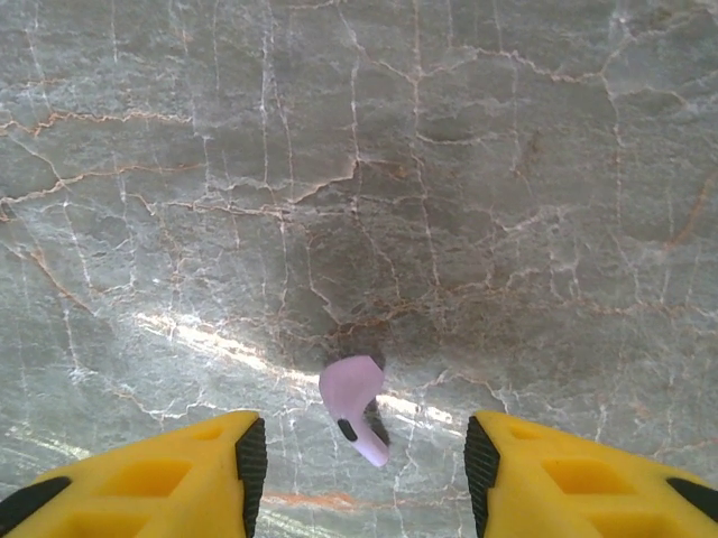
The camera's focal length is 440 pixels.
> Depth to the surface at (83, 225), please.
Depth: 114 mm.
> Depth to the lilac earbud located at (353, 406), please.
Depth: 105 mm.
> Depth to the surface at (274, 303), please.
Depth: 114 mm.
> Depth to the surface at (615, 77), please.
Depth: 95 mm.
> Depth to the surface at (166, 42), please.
Depth: 102 mm.
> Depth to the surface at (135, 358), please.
Depth: 122 mm.
